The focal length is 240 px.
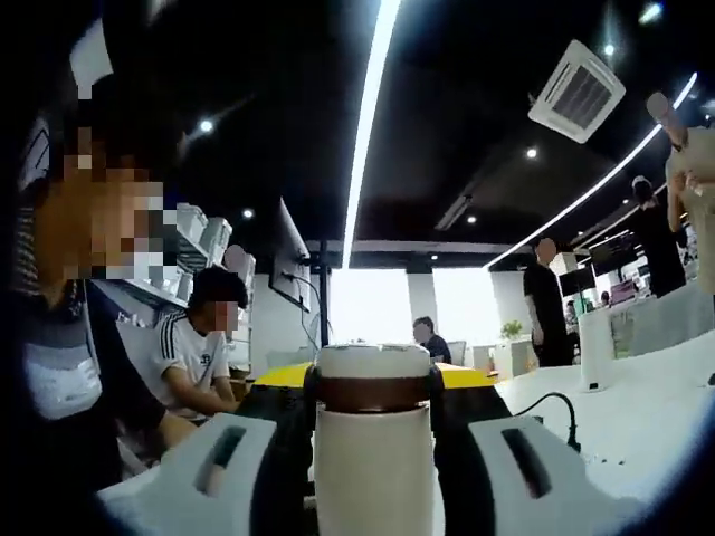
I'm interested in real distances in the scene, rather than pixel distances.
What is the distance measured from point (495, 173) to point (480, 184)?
28.6 centimetres

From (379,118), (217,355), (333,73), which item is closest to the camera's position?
(217,355)

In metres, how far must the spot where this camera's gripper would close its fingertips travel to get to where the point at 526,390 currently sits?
0.74

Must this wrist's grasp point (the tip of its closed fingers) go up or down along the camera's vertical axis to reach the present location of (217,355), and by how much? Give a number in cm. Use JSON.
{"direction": "down", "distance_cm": 35.9}

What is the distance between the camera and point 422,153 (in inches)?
96.12

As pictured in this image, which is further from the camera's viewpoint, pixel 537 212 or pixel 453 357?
pixel 537 212

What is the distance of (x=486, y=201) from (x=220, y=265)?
144.68 inches

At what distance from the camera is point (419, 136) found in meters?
2.22

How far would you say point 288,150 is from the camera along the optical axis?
2.26m

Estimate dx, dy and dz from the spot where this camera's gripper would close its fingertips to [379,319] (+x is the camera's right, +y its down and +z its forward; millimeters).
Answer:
(155, 1071, 4249)

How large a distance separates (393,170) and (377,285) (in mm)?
2528

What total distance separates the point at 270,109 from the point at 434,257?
13.597 ft

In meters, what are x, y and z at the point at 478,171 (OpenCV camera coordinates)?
(1.378, -1.136, 2.638)

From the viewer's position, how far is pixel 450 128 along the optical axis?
6.839 feet

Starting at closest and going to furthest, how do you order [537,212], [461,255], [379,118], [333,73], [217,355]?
[217,355] → [333,73] → [379,118] → [537,212] → [461,255]

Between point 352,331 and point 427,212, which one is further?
point 352,331

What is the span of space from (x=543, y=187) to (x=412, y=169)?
6.878ft

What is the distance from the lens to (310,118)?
6.312ft

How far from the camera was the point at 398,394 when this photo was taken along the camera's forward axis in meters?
0.08

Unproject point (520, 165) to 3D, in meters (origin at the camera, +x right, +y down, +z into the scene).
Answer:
(1.939, -1.229, 2.440)

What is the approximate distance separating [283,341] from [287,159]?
9.173 ft

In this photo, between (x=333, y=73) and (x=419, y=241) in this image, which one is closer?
(x=333, y=73)

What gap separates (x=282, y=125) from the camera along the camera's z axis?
194.9 centimetres

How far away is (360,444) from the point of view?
7.2 cm

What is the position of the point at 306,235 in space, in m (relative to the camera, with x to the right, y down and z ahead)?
(-1.061, -0.423, 3.821)

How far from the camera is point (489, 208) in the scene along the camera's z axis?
10.996 feet

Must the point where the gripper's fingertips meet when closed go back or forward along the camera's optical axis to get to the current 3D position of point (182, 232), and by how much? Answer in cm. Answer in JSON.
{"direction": "forward", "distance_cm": 134.4}
